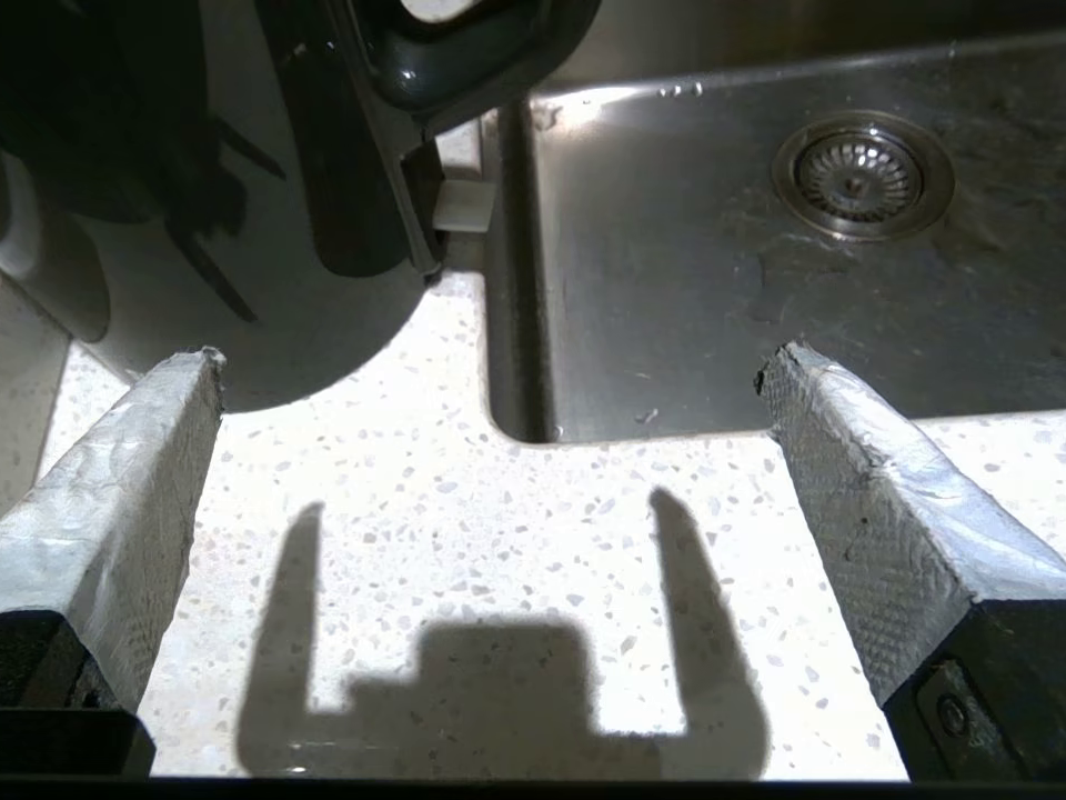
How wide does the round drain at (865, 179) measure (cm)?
12.1 cm.

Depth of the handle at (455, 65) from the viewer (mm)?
173 mm.

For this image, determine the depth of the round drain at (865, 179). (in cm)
51.0 cm.

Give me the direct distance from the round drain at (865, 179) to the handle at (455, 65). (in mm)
464 mm.

